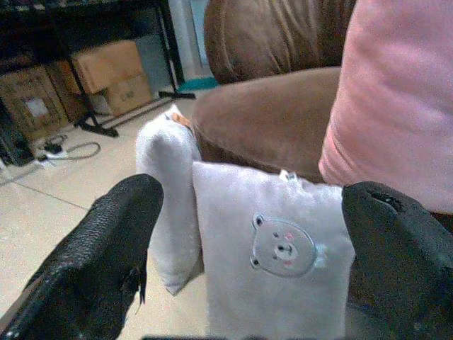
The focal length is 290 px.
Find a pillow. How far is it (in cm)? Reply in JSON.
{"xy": [167, 151], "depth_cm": 56.0}
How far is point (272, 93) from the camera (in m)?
0.579
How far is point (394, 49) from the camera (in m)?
0.253
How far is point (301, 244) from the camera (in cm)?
34.9
